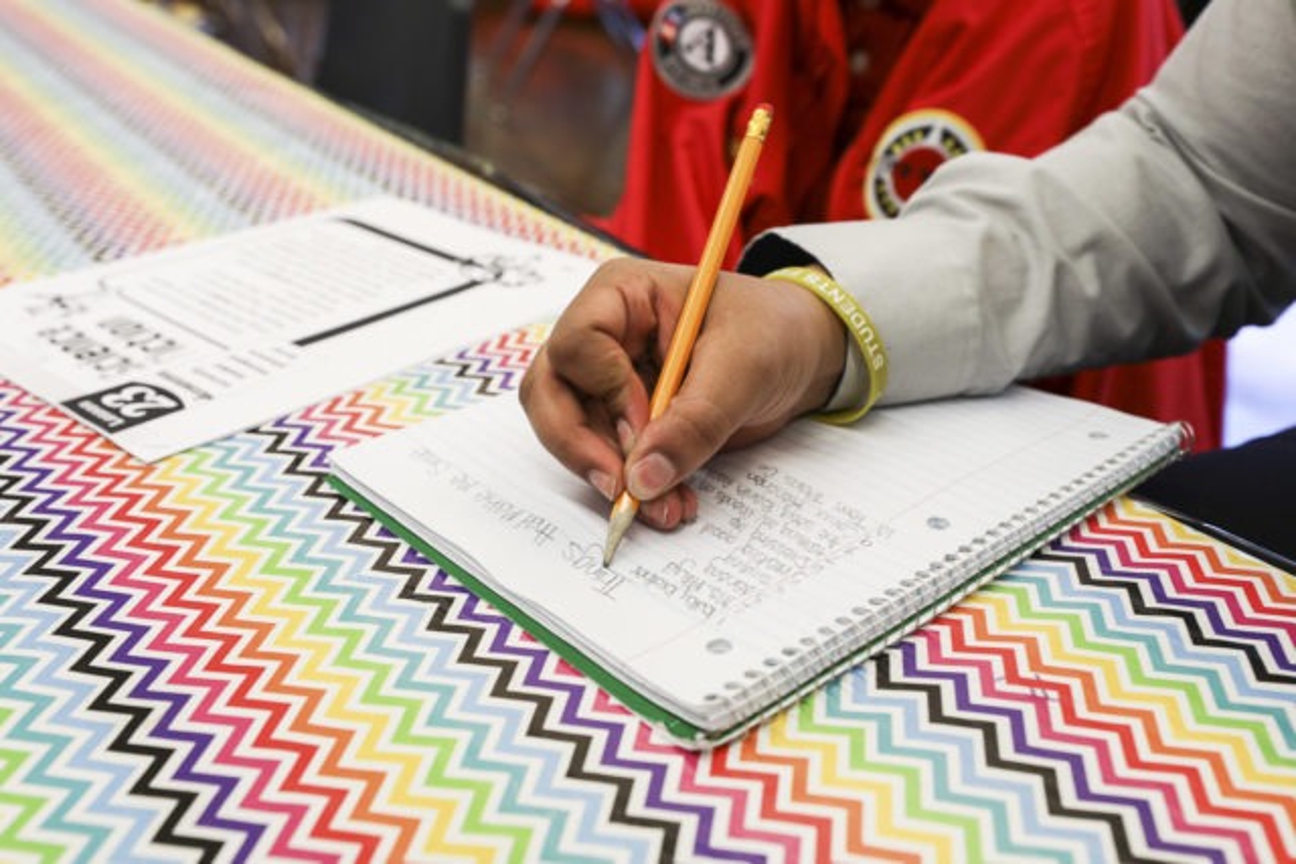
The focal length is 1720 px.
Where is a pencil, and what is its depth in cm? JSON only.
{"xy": [697, 302], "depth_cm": 62.0}
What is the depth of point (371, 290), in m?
0.787
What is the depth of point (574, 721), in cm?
51.9
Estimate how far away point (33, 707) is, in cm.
51.9
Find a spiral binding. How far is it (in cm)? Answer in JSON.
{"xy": [940, 585], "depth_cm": 56.4}
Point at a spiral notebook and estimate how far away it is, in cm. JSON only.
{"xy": [752, 541], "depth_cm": 58.2}
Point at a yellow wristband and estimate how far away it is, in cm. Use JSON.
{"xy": [855, 330], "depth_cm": 66.4}
